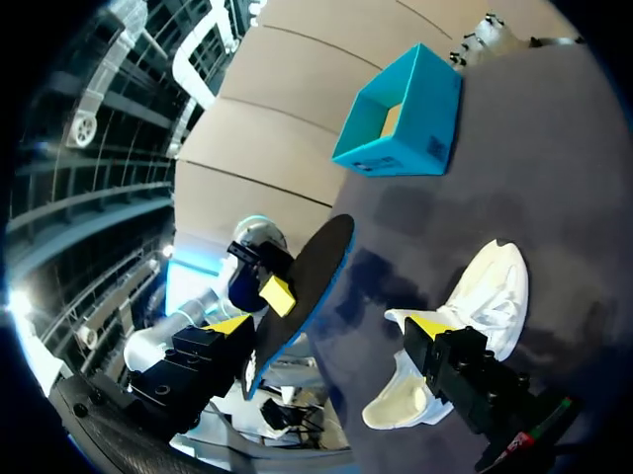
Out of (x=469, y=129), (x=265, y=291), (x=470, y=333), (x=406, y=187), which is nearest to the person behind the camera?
(x=470, y=333)

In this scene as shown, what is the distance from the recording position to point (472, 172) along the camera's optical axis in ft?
0.958

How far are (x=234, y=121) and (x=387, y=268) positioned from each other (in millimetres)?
1702

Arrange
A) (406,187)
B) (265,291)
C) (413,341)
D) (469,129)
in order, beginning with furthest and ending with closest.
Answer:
(406,187), (469,129), (265,291), (413,341)

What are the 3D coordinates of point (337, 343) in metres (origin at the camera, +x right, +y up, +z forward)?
(0.021, -0.290, 0.553)

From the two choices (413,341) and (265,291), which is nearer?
(413,341)

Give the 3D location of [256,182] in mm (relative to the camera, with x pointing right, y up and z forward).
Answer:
(-562, 464, 1471)

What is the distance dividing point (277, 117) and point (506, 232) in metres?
1.881

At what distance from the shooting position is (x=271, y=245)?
0.918ft

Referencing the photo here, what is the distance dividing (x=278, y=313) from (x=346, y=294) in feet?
1.411

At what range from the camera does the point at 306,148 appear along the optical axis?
1.642 metres

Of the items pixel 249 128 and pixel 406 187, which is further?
pixel 249 128

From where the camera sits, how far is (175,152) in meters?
5.248

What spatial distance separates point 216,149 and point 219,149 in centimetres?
2.5

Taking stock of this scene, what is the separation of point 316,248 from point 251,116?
1.783m

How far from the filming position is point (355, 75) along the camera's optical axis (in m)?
1.423

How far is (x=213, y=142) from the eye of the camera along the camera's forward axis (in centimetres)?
132.0

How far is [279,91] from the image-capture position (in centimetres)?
144.3

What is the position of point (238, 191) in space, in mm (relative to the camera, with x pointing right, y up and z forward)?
(-716, 407, 1483)

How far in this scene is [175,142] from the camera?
16.685 ft

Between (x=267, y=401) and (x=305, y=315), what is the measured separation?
237.1cm

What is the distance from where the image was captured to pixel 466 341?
0.066m

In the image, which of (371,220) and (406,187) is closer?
(406,187)
